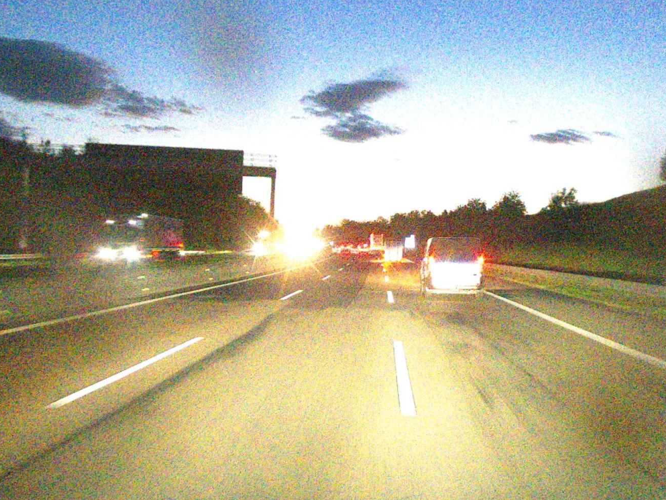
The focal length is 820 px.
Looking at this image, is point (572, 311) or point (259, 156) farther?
point (259, 156)

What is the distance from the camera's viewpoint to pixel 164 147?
228 feet

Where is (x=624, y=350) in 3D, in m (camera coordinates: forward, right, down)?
(13.15, 4.77, 1.57)

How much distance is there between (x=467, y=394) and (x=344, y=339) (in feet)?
18.8

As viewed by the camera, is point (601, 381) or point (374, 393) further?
point (601, 381)

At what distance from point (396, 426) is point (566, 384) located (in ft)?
10.2

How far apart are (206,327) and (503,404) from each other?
9262mm

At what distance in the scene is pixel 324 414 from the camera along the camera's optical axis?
795 centimetres

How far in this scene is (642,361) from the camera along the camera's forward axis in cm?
1169

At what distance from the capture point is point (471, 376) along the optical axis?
33.8ft

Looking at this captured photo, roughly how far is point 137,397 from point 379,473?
12.2 ft

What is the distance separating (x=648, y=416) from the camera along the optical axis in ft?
25.1

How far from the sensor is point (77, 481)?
220 inches

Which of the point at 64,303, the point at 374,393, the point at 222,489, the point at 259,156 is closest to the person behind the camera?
the point at 222,489

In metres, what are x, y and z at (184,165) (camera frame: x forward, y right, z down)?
(68.22, -12.01, -6.60)

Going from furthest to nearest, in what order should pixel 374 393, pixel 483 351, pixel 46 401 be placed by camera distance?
pixel 483 351, pixel 374 393, pixel 46 401

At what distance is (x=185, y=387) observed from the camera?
946 centimetres

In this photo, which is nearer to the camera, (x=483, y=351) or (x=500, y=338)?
(x=483, y=351)

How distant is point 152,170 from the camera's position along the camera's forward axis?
68.4 m

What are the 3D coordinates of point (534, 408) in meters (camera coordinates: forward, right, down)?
(8.21, 2.05, 1.53)

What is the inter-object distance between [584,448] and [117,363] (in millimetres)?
6896

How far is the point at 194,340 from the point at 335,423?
7120 mm

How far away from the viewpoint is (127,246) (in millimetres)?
70007
